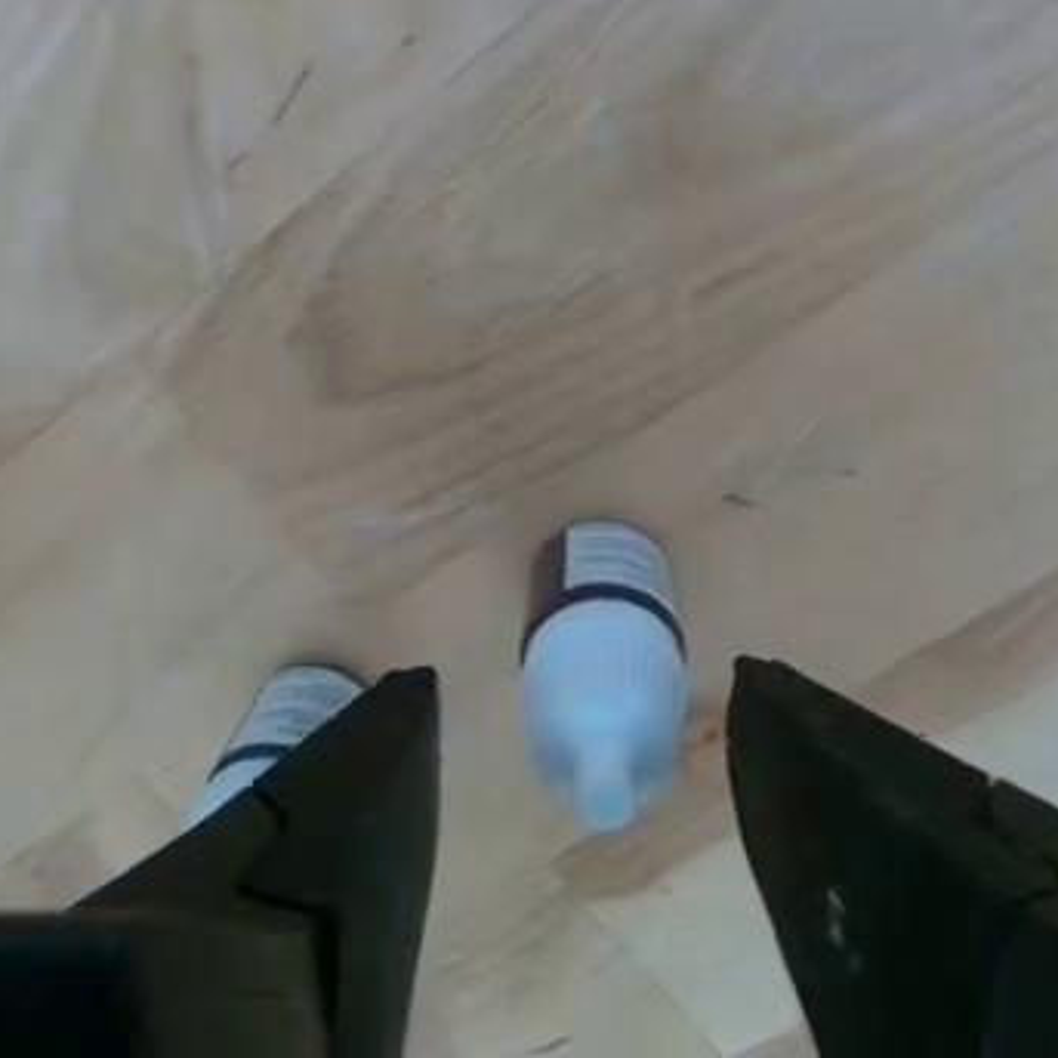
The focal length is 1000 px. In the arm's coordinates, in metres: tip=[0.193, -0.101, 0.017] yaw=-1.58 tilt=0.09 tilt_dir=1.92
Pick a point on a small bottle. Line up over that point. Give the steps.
Small bottle: pixel (603, 640)
Where the gripper would land: (575, 686)
Offset right in the image ≈ 0.002 m
Offset up in the image ≈ 0.008 m
Image right, in the arm's axes = (cos(yaw), sin(yaw)) = (cos(-1.58), sin(-1.58)) = (-0.009, -1.000)
Image up, in the arm's axes = (-sin(yaw), cos(yaw)) = (1.000, -0.009)
Move = offset right · image right + offset up · image up = 0.002 · (-0.009, -1.000) + 0.008 · (1.000, -0.009) = (0.008, -0.002) m
New position = tip + move = (0.193, -0.101) + (0.008, -0.002) = (0.201, -0.103) m
Distance to move = √(0.008² + (-0.002)²) = 0.008 m
Lined up already (within 0.02 m)? 0.008 < 0.02, so yes
